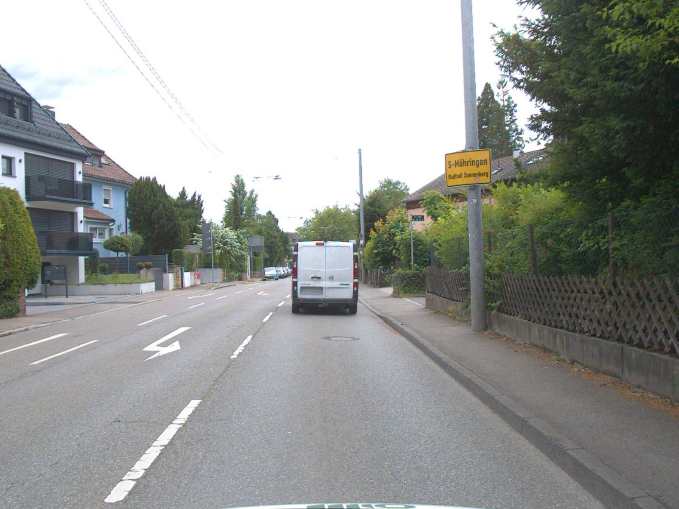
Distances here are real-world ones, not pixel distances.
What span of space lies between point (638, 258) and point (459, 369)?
2.55m

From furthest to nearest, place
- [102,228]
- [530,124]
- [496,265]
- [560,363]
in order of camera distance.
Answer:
[102,228] → [496,265] → [530,124] → [560,363]

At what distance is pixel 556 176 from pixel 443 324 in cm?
440

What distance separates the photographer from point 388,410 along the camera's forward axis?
6889mm

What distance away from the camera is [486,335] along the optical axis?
39.2 feet

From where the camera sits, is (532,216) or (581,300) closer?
(581,300)

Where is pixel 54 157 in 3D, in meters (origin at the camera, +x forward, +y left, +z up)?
(36.36, 15.25, 4.96)

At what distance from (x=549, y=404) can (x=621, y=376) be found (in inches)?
51.1

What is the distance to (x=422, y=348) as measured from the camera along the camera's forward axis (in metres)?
11.5

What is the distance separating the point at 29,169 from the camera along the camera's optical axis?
34556 mm

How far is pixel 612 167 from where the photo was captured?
9.24 meters

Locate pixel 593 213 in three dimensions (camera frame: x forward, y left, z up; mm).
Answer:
(10209, -3761, 571)

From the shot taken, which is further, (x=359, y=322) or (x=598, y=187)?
(x=359, y=322)

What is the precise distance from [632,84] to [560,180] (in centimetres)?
432

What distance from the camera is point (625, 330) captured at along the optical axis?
7.40 meters

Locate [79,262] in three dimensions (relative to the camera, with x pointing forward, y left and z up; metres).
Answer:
(38.37, 14.66, -0.46)

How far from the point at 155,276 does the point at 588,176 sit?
32.3 m

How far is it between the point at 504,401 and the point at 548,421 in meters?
1.03

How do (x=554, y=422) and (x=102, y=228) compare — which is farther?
(x=102, y=228)

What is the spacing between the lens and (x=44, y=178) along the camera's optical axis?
35567mm

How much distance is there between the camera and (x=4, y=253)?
18.4 metres

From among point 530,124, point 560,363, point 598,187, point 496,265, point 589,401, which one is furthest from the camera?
point 496,265

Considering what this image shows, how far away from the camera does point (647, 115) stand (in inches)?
266
